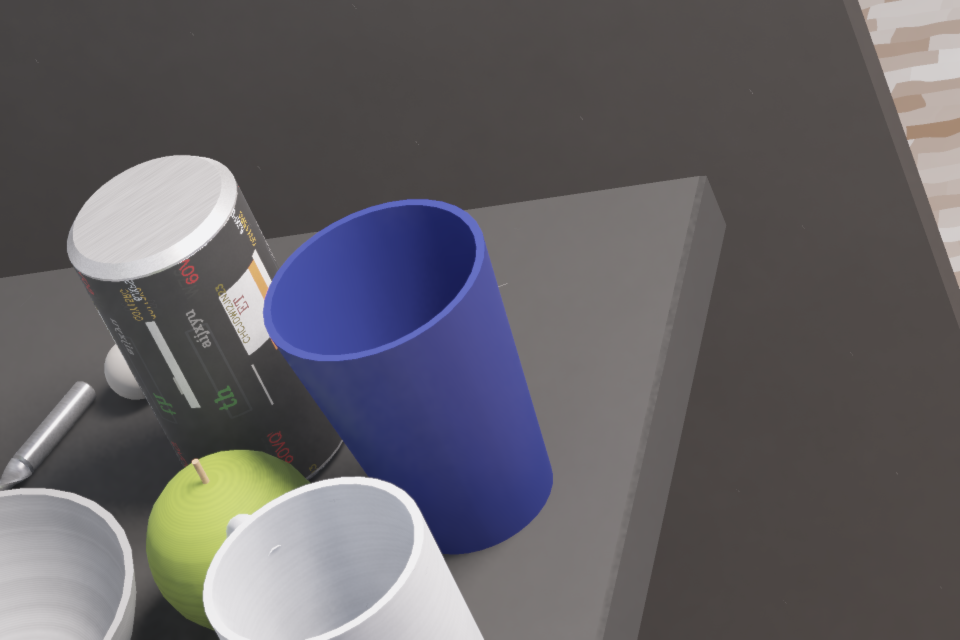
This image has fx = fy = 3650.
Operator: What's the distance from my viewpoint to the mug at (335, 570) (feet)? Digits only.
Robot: 4.0
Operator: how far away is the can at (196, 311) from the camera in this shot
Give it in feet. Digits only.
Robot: 4.3
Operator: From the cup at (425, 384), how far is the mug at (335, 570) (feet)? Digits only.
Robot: 0.2
